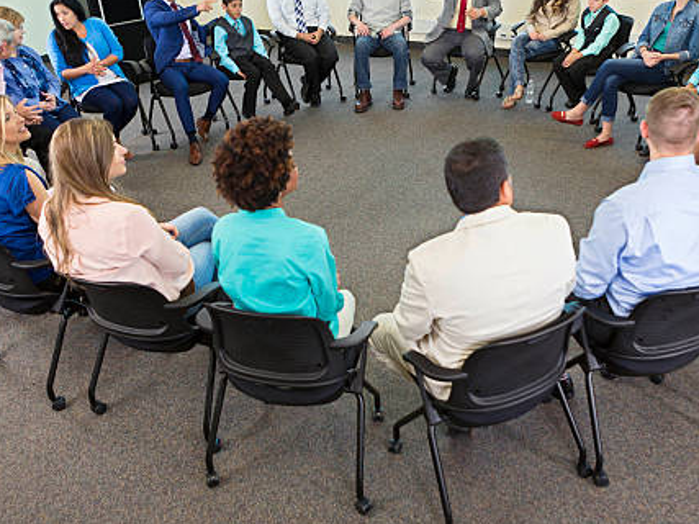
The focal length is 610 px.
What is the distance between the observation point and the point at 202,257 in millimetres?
2729

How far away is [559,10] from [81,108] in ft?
13.6

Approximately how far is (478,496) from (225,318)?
1.10 metres

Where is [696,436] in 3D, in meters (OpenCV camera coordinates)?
(1.36, 0.68, 2.32)

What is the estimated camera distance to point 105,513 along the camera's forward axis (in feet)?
7.37

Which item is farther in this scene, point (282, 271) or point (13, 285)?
point (13, 285)

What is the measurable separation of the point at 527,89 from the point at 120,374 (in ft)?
15.2

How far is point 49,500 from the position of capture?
231cm

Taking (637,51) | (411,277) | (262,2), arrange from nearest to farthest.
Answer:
(411,277) → (637,51) → (262,2)

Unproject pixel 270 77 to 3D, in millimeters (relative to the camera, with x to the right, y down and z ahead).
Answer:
(-717, -1696, 5562)

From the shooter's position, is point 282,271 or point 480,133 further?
point 480,133

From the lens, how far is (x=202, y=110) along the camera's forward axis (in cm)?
582

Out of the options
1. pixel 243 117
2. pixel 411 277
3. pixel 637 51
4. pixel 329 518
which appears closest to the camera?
pixel 411 277

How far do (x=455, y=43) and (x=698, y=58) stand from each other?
2.13m

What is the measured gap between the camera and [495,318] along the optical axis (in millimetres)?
1745

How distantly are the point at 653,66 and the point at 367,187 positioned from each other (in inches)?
95.5

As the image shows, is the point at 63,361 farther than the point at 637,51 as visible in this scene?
No

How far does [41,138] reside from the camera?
168 inches

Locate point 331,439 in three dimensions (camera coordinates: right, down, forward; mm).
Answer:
(-68, 704, 2451)

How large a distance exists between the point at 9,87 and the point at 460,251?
3554 millimetres

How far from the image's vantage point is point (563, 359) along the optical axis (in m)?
1.94

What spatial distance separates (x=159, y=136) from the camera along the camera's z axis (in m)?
5.45

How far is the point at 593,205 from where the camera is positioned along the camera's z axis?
393 cm
